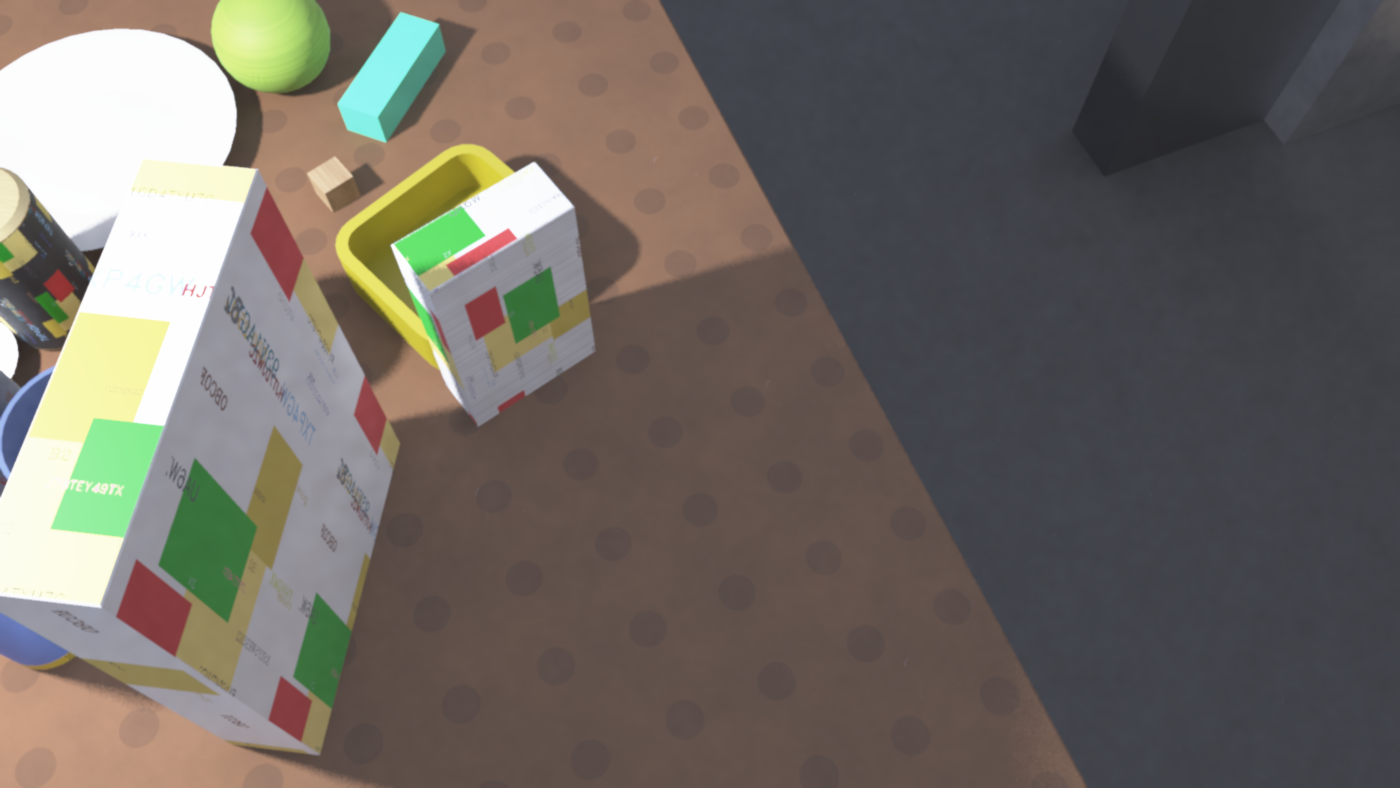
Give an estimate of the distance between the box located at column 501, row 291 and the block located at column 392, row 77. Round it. 29 centimeters
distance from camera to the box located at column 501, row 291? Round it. 68 centimeters
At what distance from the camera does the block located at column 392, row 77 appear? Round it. 88 centimeters
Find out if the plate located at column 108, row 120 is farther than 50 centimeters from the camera yes
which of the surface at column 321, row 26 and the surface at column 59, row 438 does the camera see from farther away the surface at column 321, row 26
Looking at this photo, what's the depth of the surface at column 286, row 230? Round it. 56 centimeters
